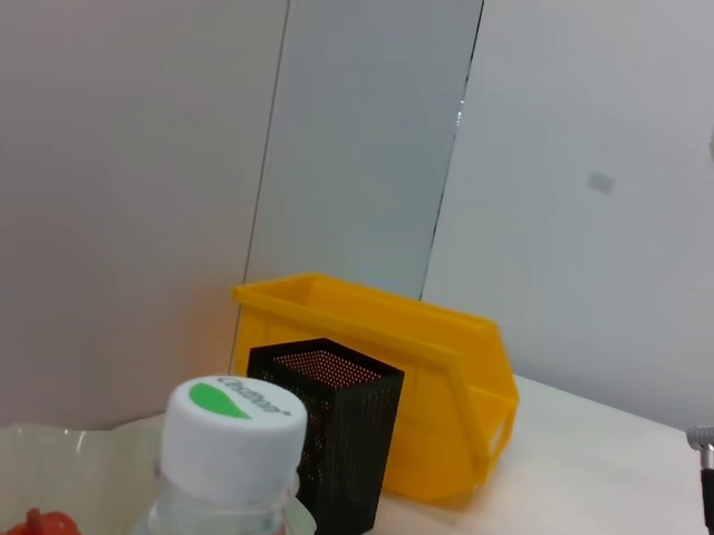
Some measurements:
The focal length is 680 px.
does the camera sit more than 580mm from pixel <546, 295>
Reply YES or NO.
YES.

Need to know if pixel <68, 488> is further from the camera than pixel <174, 55>. Reply YES or NO.
NO.

From where the camera stands, is pixel <620, 319> or pixel <242, 292> closer? Use a full sentence.
In this photo, of pixel <620, 319> and pixel <242, 292>, the one closer to the camera is pixel <242, 292>.

Which one is closer up, pixel <579, 161> or pixel <264, 441>? Use a full sentence.
Of pixel <579, 161> and pixel <264, 441>, nearest the camera position is pixel <264, 441>.

